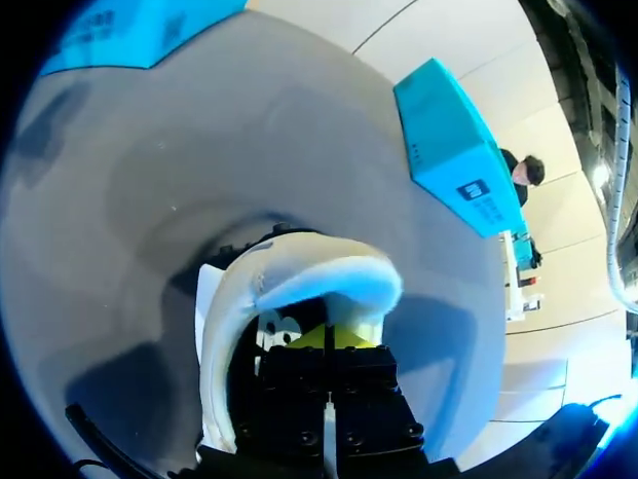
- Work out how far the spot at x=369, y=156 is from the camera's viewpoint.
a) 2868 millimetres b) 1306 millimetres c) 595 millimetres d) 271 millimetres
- d)
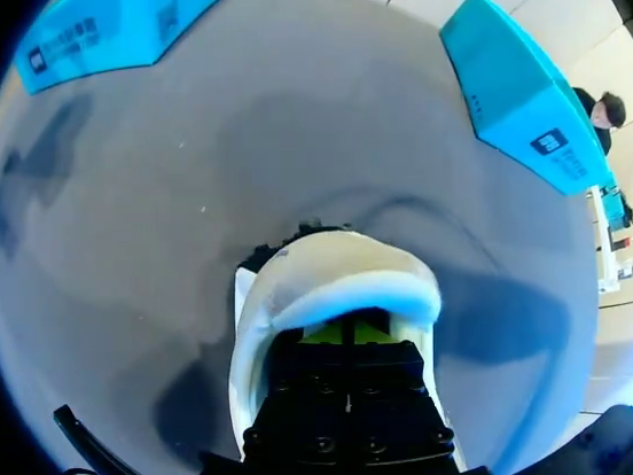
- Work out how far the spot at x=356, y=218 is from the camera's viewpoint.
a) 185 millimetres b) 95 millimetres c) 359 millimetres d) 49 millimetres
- a)
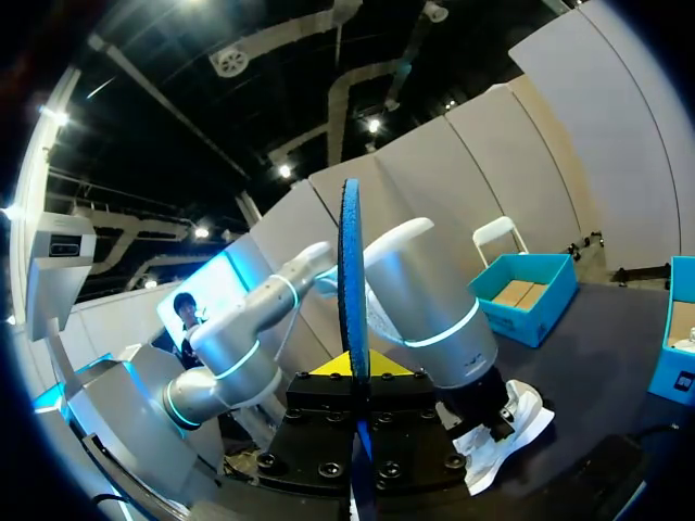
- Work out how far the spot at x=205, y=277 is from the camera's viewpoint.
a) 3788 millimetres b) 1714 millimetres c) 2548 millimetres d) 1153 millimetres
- b)
